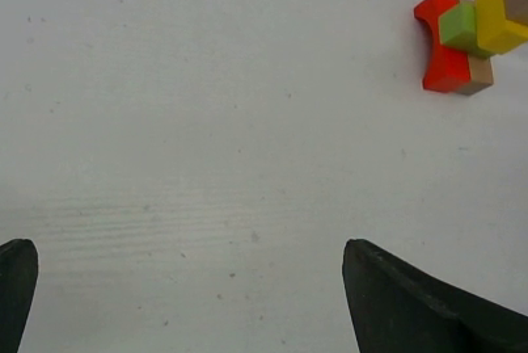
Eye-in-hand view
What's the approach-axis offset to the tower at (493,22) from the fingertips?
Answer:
25.8 cm
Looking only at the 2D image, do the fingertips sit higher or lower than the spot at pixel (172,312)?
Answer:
higher
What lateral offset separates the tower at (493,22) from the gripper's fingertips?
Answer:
21.6 cm to the right
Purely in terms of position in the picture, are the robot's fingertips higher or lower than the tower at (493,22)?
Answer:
lower
